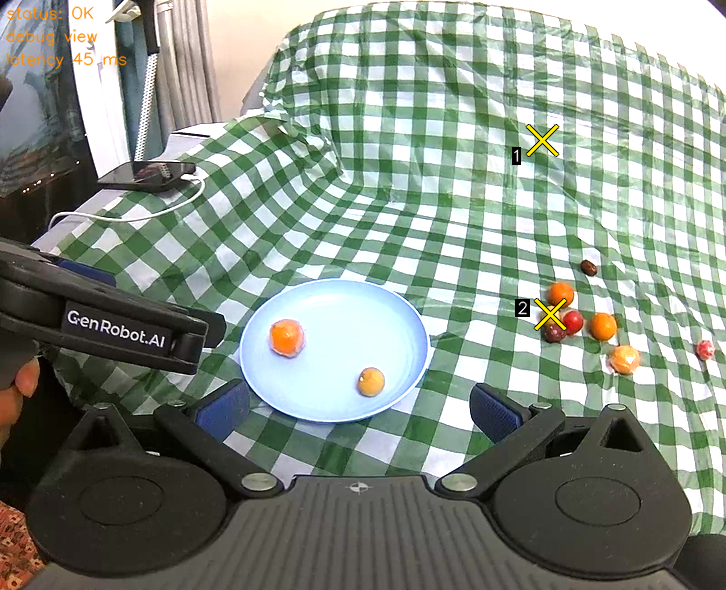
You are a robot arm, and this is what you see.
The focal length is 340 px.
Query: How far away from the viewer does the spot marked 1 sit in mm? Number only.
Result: 514
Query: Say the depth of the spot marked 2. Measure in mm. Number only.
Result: 376
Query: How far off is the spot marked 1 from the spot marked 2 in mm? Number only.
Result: 360
